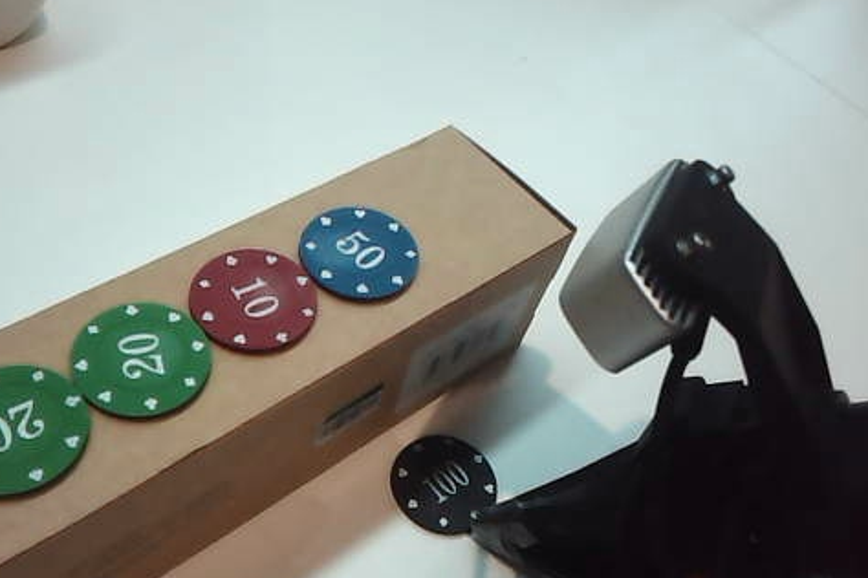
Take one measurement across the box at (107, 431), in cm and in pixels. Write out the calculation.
True size ≈ 8.9 cm
Endpoints: (33, 316), (188, 556)
Size in the image = √((188 − 33)² + (556 − 316)²) = 286 px
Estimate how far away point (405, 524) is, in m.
0.291
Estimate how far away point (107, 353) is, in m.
0.233
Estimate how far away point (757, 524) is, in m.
0.209
